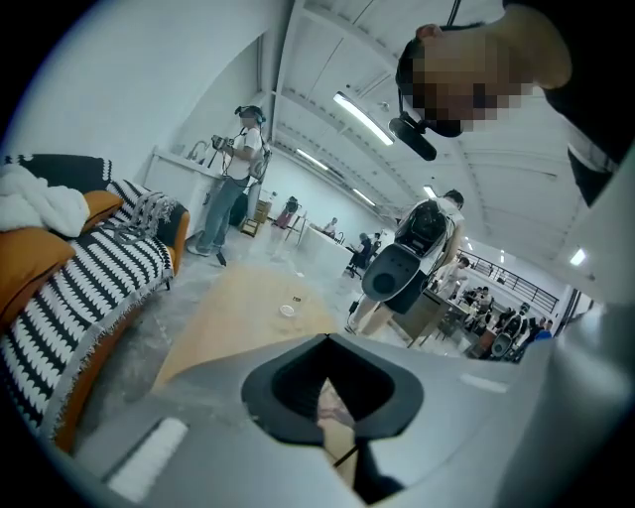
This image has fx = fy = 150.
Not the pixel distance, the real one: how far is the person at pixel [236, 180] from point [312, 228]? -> About 242.5 centimetres
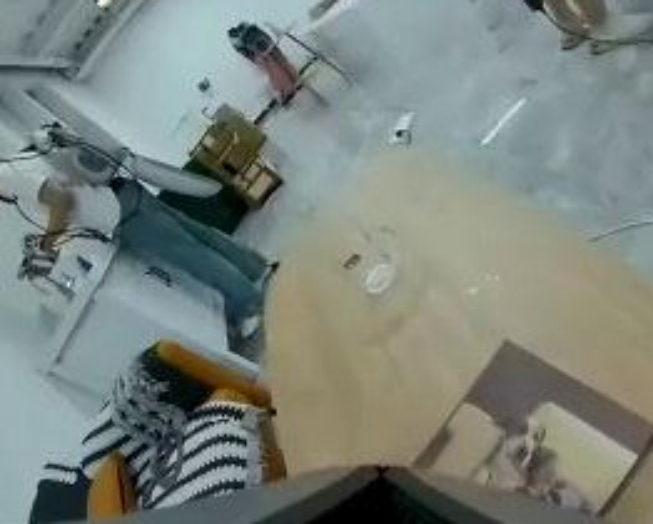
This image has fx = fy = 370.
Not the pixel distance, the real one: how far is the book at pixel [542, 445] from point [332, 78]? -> About 405.8 centimetres
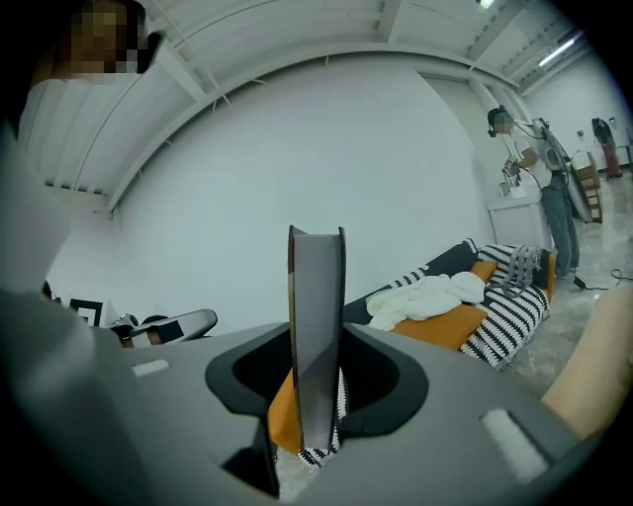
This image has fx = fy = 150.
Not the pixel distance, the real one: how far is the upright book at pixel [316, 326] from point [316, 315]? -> About 0.7 centimetres
